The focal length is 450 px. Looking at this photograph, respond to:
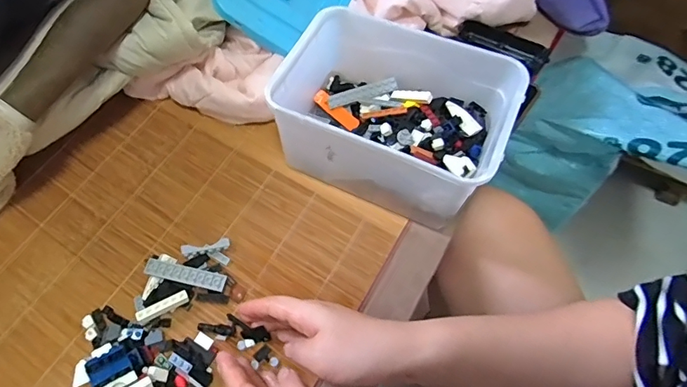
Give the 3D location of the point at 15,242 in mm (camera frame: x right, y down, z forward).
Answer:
(-347, 52, 447)

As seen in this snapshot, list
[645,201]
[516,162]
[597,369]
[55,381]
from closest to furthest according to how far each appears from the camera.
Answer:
[597,369] < [55,381] < [516,162] < [645,201]

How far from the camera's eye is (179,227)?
0.463 metres

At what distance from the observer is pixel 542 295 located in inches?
18.81

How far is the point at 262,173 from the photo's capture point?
0.497 m

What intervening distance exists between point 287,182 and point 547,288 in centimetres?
28.7

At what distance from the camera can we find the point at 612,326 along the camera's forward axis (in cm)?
35.3

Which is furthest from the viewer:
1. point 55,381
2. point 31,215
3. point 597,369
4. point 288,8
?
point 288,8

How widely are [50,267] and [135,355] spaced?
0.469 feet

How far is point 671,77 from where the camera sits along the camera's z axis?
0.674 meters

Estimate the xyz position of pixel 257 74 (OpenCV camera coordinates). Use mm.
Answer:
(-101, -137, 507)

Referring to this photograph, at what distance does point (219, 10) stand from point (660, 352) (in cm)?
49.4

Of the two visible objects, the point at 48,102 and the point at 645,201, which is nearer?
the point at 48,102

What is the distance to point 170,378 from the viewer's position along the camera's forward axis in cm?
38.9

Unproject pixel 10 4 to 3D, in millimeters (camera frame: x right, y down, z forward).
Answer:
(-278, -157, 344)

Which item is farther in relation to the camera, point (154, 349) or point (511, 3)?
point (511, 3)

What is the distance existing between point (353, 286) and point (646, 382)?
0.228 m

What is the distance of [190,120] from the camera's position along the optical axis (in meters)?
0.524

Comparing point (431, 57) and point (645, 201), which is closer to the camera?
point (431, 57)

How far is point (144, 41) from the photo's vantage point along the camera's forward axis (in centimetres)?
44.2

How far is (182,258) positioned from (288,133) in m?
0.164

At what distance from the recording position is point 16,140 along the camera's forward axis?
395 millimetres

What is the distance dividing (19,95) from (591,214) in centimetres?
103.5
